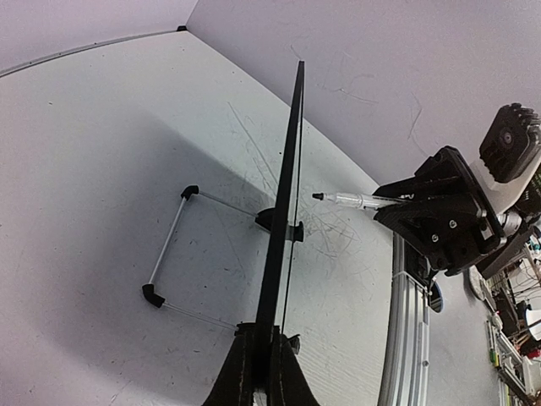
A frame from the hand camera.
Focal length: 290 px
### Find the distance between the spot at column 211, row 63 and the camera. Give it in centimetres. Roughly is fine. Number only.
62

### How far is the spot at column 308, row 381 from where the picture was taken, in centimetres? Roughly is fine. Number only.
28

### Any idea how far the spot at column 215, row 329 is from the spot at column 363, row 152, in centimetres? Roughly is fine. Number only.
58

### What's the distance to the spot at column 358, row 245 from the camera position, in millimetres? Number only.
495

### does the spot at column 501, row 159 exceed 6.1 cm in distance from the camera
Yes

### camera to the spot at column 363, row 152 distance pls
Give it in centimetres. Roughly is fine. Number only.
70

